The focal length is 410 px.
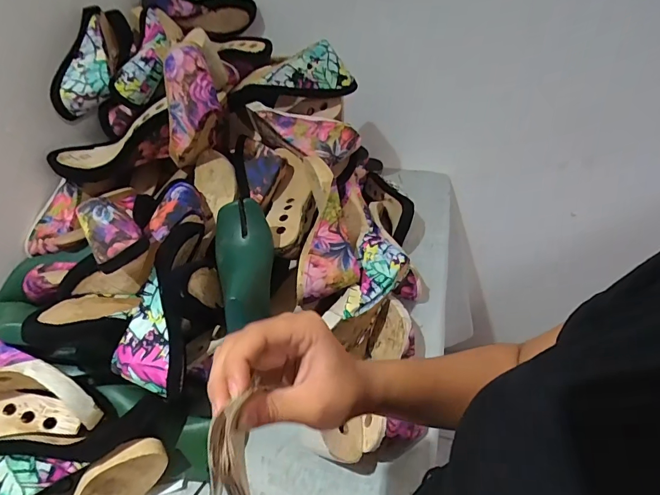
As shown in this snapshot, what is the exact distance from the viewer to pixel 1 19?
1.943 feet

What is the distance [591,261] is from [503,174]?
1.326 feet

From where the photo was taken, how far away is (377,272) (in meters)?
0.604

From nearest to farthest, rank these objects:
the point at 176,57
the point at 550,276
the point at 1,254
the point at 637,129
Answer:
the point at 176,57, the point at 1,254, the point at 637,129, the point at 550,276

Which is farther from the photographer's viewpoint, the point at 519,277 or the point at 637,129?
the point at 519,277

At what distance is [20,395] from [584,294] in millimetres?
1246

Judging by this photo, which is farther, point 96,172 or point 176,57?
point 96,172

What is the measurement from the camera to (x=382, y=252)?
0.624 m

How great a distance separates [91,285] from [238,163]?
0.286 m

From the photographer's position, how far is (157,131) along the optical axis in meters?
0.655

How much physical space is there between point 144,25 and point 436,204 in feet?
2.233

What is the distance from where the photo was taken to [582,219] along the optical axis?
1006 millimetres

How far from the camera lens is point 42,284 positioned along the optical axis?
55.1 cm

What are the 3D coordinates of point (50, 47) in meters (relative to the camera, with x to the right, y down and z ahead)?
(-0.437, -0.313, 0.634)

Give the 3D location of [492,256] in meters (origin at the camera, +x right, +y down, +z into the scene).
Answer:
(0.429, 0.024, 1.074)

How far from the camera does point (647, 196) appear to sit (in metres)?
0.982

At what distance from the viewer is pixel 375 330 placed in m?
0.631

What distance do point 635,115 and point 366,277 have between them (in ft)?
2.327

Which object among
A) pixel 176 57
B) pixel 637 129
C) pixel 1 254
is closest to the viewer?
pixel 176 57

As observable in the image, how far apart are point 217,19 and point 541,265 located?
977 mm

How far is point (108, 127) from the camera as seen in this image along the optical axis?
0.689 metres

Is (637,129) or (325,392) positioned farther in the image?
(637,129)

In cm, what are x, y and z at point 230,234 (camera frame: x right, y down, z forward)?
(-13.5, -1.8, 54.9)
